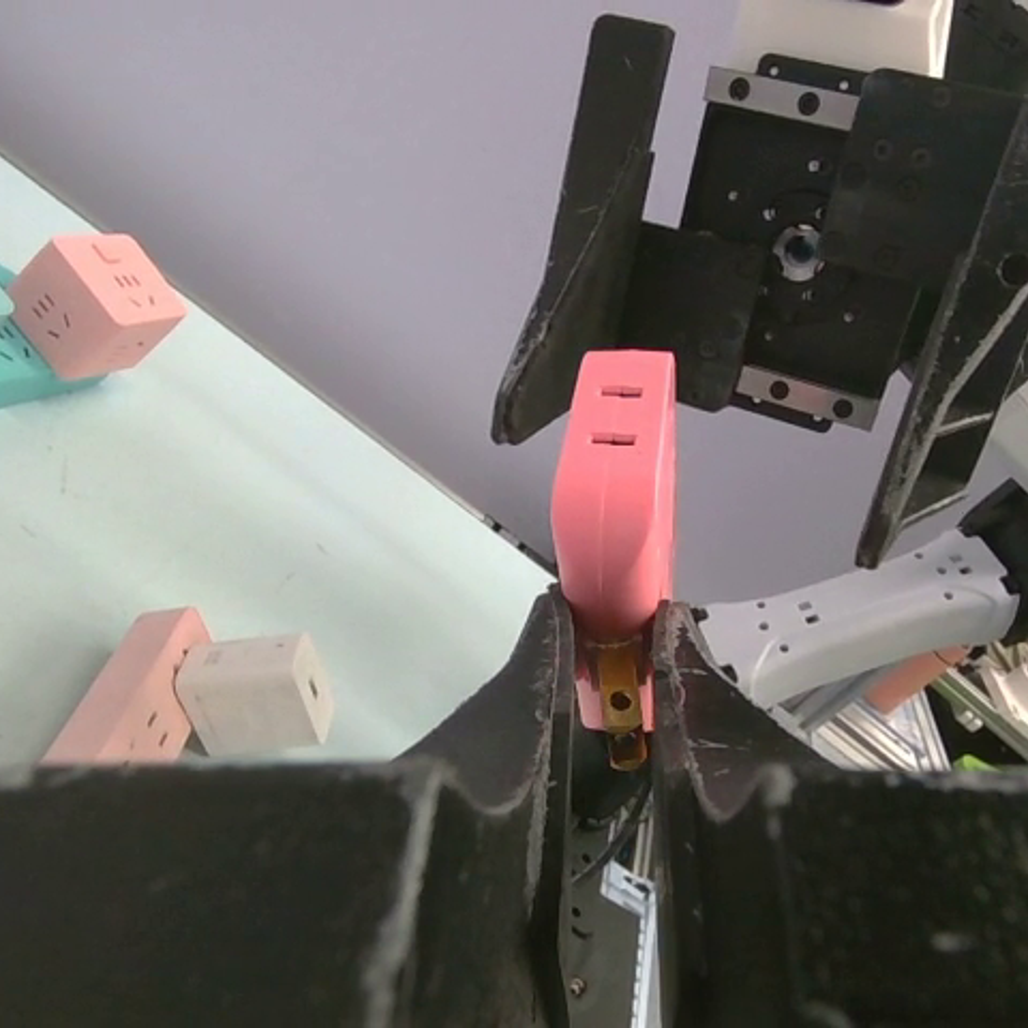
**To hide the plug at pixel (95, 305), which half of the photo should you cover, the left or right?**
Left.

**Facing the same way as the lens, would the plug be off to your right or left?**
Left.

